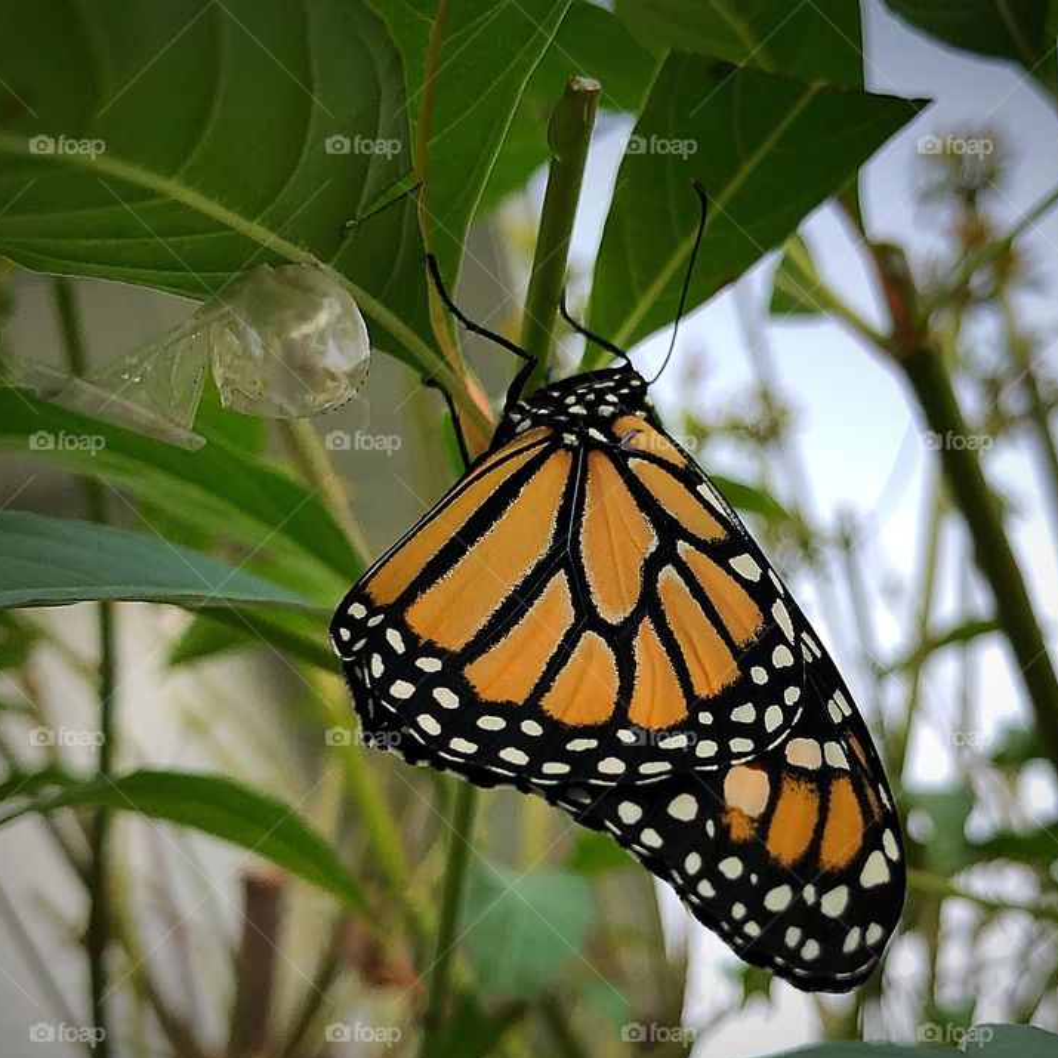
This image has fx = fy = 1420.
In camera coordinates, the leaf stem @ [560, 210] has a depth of 11 cm.
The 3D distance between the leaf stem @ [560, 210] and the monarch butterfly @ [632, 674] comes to 4 cm.
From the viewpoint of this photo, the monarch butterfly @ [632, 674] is 12 cm away.
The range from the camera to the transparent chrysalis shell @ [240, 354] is 11 cm.
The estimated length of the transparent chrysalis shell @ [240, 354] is 3 cm.
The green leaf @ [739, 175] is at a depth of 12 cm.
